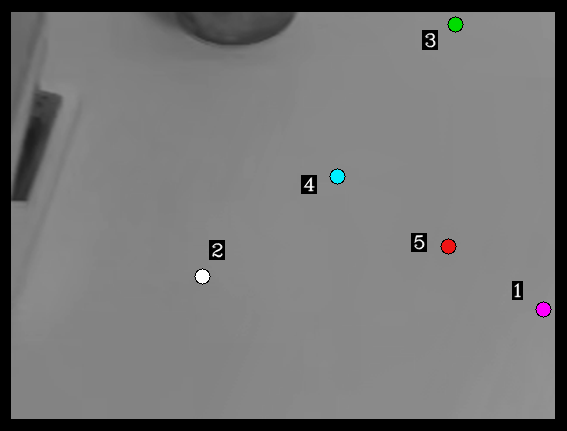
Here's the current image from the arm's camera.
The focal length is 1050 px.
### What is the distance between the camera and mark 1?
~17.8 in

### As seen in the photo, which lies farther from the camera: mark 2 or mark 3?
Mark 3

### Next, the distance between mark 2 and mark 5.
~4.4 in

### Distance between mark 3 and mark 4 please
~5.1 in

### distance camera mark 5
~18.6 in

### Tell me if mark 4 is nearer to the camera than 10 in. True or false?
False

